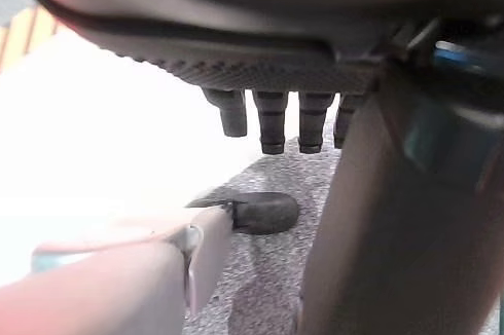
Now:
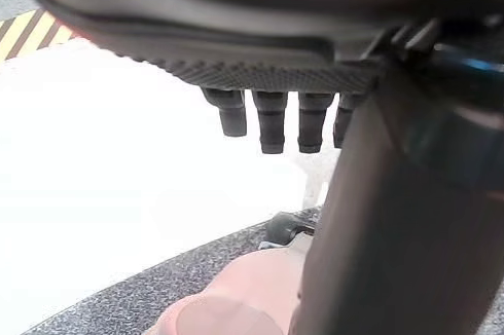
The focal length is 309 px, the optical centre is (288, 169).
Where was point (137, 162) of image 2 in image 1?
[46, 208]
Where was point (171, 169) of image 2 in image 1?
[80, 202]
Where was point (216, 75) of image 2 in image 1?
on the gripper
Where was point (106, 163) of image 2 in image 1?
[18, 220]
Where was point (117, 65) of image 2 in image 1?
out of view
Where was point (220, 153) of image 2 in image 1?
[121, 171]
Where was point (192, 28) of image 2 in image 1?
on the gripper
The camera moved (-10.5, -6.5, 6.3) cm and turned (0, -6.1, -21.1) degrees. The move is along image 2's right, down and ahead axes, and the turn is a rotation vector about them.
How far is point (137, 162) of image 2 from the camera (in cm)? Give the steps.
In image 1: (46, 208)
Lens distortion: small
Without the rotation = (46, 208) rotated by (0, 6.1, 21.1) degrees = (97, 128)
Shift in x = 97 - 137 = -40 px
Pixels from centre = 97 - 288 = -191 px
Depth = (focal length × move right - pixels from centre × move ahead) / shift = (309 × (-10.5) - (-191) × 6.3) / (-40) = (-3244.5 - (-1203.3)) / (-40) = -2041.2 / (-40) = 51.0 cm
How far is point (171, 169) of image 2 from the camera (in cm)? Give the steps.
In image 1: (80, 202)
Lens distortion: small
Without the rotation = (80, 202) rotated by (0, 6.1, 21.1) degrees = (126, 133)
Shift in x = 126 - 171 = -45 px
Pixels from centre = 126 - 288 = -162 px
Depth = (focal length × move right - pixels from centre × move ahead) / shift = (309 × (-10.5) - (-162) × 6.3) / (-45) = (-3244.5 - (-1020.6)) / (-45) = -2223.9 / (-45) = 49.4 cm
